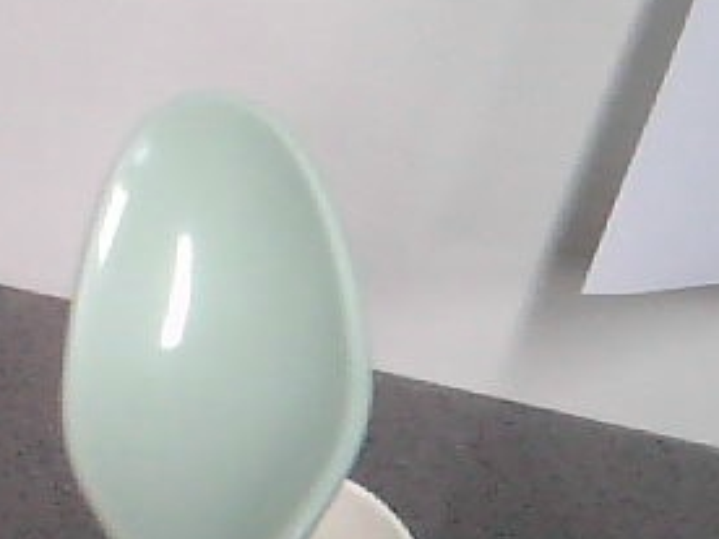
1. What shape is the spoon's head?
It is an elongated oval, a bit like an egg.
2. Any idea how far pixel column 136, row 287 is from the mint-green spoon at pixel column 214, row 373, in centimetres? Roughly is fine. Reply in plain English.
approx 1 cm
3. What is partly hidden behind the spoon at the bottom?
A white object with a curved edge
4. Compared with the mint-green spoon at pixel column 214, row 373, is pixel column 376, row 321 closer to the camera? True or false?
False.
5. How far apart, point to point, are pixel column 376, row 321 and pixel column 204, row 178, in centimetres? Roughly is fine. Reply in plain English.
Close to 54 cm.
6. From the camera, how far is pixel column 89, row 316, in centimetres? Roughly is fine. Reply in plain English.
12 cm.
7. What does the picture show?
A glossy mint-green spoon is seen close up in front of a dark grey speckled surface and a pale background, with a white curved object partly visible at the bottom and a white sheet-like piece at the upper right.
